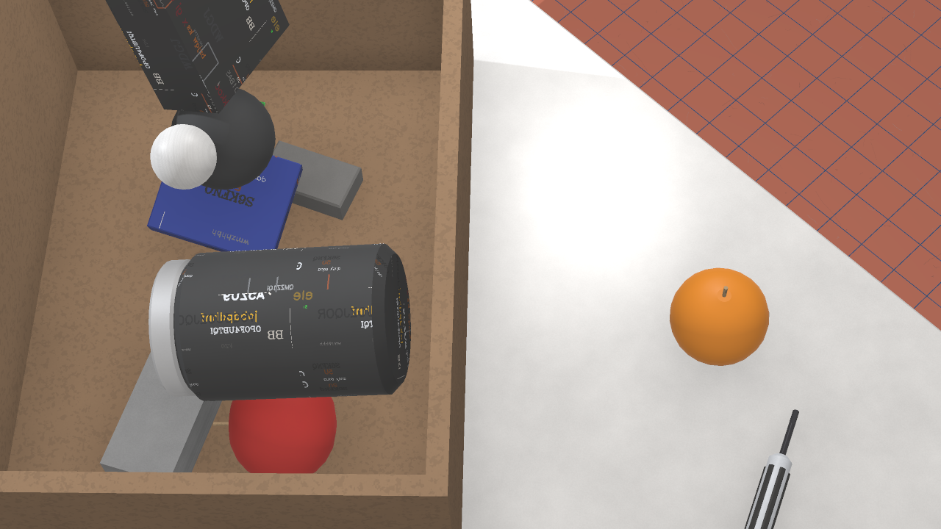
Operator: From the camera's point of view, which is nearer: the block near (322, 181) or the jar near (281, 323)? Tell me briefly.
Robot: Closer: the jar
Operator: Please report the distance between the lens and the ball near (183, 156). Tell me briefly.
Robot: About 37.0 in from the camera.
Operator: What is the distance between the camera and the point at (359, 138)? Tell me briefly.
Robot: 43.7 in, roughly.
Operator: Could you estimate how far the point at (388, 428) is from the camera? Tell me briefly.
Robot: Roughly 39.4 in from the viewpoint.
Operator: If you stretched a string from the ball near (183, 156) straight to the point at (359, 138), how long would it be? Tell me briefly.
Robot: Roughly 7.7 in.
